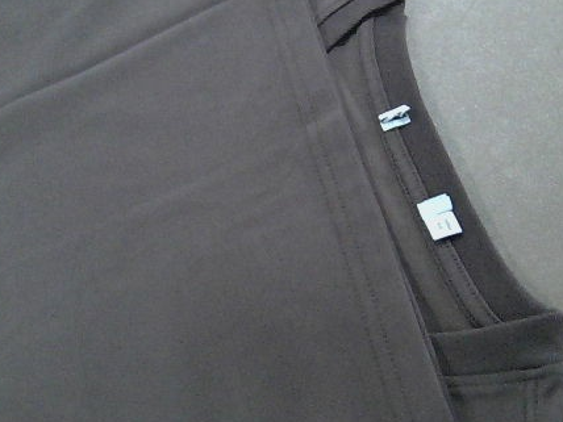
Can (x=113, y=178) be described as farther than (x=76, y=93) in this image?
No

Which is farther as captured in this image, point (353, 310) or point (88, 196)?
point (88, 196)

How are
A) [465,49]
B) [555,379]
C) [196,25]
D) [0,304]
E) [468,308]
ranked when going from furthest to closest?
[196,25]
[0,304]
[465,49]
[468,308]
[555,379]

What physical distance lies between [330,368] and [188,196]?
0.12m

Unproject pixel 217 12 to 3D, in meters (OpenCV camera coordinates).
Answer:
(-0.036, -0.111, 0.349)

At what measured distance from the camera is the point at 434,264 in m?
0.25

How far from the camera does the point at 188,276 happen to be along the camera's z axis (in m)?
0.29

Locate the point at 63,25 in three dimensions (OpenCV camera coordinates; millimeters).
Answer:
(-137, -116, 394)

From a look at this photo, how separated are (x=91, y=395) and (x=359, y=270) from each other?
0.14 m

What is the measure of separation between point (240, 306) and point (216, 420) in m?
0.05

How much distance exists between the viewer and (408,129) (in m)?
0.28

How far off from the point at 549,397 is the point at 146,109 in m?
0.24

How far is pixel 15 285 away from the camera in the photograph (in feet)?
1.06

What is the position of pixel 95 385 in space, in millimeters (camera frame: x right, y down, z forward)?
(-87, 81, 281)

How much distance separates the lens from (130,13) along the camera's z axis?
37.6 cm

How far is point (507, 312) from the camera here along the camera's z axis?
22.9 centimetres

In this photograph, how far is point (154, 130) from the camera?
0.33 m

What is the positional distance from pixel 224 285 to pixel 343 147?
0.09 meters

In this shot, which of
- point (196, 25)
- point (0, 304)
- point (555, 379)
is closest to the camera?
point (555, 379)

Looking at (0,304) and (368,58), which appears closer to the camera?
(368,58)

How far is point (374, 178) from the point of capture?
10.76 inches

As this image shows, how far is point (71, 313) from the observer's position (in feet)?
0.99

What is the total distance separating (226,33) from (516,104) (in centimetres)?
16.0
